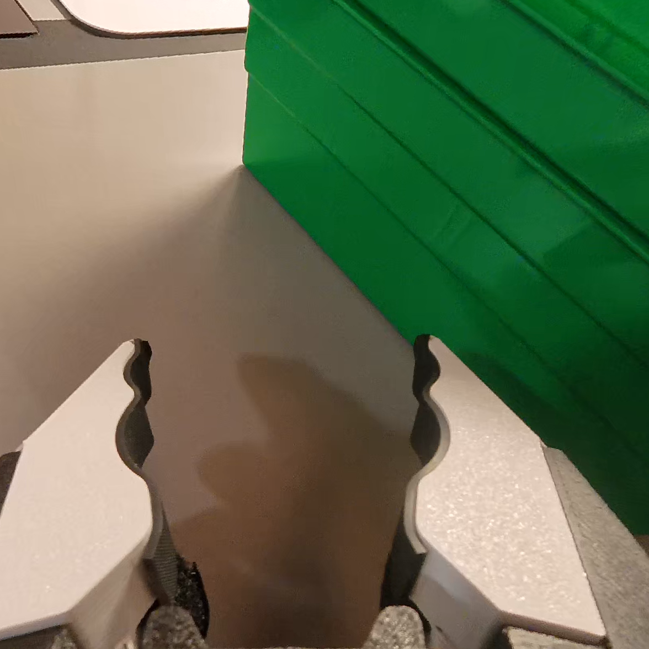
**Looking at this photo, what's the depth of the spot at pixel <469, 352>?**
The spot at pixel <469, 352> appears at a camera distance of 8.1 inches.

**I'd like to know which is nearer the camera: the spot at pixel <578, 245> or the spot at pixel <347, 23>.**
From the camera's viewpoint, the closer of the spot at pixel <578, 245> and the spot at pixel <347, 23> is the spot at pixel <578, 245>.

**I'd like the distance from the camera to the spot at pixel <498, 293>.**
The camera's distance to the spot at pixel <498, 293> comes out to 7.3 inches.

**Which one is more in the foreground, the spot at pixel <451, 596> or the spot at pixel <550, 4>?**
Comparing the spot at pixel <451, 596> and the spot at pixel <550, 4>, the smaller distance from the camera belongs to the spot at pixel <451, 596>.

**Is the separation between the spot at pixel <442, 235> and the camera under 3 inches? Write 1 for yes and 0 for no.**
0

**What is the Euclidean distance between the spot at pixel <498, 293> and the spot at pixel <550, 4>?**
The segment joining the spot at pixel <498, 293> and the spot at pixel <550, 4> has a length of 3.4 inches.

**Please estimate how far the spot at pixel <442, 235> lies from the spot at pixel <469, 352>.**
The distance separating the spot at pixel <442, 235> and the spot at pixel <469, 352> is roughly 2.1 inches.

